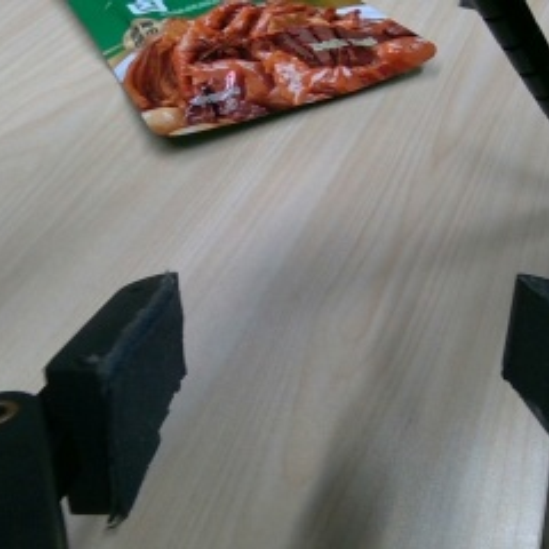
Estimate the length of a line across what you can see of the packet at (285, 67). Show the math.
Real span: about 16.1 cm
Edges: (113, 67), (415, 67)
Span in the image = 415 - 113 = 302 px
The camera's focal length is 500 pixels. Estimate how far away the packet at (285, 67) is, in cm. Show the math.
Distance from the camera = focal length * real span / span in the image = 500 * 16.1 / 302 = 26.7 cm
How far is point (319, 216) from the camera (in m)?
0.20
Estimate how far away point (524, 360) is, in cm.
9.3
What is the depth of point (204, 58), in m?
0.25
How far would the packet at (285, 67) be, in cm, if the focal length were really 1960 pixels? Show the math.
Distance from the camera = focal length * real span / span in the image = 1960 * 16.1 / 302 = 104.5 cm
